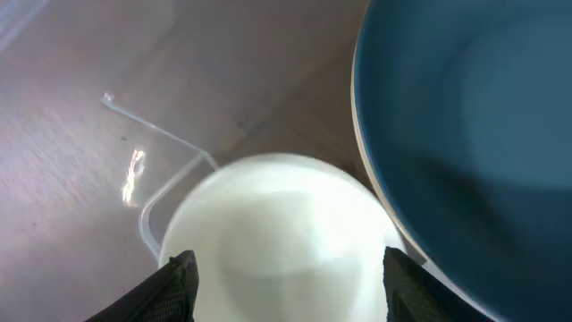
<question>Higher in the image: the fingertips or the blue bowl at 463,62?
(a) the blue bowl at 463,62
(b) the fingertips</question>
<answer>a</answer>
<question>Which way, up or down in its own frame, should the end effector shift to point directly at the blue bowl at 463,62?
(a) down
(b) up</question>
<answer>b</answer>
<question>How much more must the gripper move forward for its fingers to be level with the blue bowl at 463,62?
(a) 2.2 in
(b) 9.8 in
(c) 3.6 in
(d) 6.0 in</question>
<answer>c</answer>
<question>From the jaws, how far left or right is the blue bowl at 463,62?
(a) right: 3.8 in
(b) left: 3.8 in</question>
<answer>a</answer>
